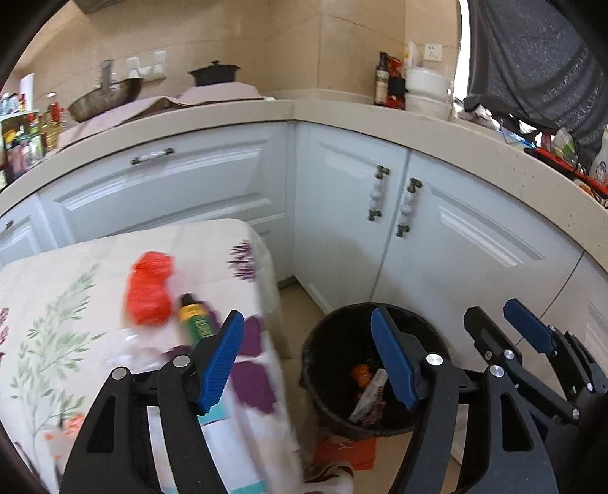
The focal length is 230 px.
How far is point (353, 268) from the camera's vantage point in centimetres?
60.5

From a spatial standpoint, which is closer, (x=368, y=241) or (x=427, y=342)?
(x=427, y=342)

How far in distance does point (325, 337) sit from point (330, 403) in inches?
5.34

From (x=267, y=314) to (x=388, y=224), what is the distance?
0.31 meters

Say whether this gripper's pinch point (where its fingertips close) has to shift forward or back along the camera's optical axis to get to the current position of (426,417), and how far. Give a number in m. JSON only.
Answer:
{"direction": "back", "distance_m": 0.085}

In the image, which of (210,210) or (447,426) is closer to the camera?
(447,426)

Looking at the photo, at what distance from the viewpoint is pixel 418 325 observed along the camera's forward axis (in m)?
0.41

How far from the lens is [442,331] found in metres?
0.40

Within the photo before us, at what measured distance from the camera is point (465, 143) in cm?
23.7

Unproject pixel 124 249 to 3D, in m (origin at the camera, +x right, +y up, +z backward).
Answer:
(-0.270, 0.008, -0.267)

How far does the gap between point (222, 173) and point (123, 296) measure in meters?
0.47

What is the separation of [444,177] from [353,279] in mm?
375

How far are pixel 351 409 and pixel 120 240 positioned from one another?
0.53 meters

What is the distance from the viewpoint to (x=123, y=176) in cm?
42.7

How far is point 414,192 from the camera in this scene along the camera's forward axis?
1.228 feet

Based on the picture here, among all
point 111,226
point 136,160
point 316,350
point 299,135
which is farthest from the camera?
point 299,135

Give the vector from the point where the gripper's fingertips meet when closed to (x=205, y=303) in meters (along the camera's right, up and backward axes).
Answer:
(-0.099, -0.012, -0.078)

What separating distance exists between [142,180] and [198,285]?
1.474 feet

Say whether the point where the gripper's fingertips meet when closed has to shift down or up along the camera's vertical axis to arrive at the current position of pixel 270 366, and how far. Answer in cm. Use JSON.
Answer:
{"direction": "down", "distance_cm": 5.5}

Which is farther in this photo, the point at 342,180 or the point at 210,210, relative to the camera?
the point at 210,210

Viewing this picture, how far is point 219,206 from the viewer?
641 mm

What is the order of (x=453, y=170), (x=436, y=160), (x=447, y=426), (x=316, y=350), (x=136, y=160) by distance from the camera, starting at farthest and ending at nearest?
1. (x=136, y=160)
2. (x=316, y=350)
3. (x=436, y=160)
4. (x=453, y=170)
5. (x=447, y=426)

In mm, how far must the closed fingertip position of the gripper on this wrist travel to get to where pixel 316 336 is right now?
277

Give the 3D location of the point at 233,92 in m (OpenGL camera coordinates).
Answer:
(-0.229, 0.503, -0.568)

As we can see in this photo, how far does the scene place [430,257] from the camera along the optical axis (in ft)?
1.27

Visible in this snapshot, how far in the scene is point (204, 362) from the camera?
0.240 feet

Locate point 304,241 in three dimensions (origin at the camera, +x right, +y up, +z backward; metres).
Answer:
(-0.008, 0.045, -0.805)
